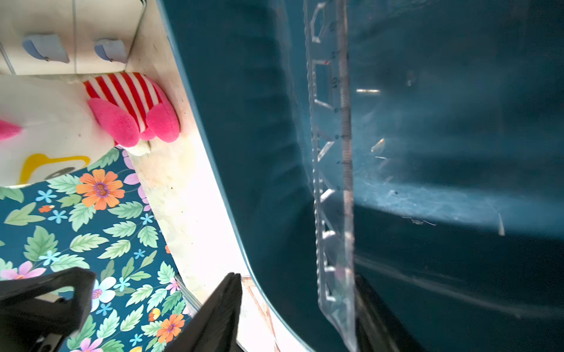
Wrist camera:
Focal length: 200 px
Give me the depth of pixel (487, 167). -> 8.8 cm.
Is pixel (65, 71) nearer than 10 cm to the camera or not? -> No.
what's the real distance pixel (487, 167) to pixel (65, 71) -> 44.1 cm.
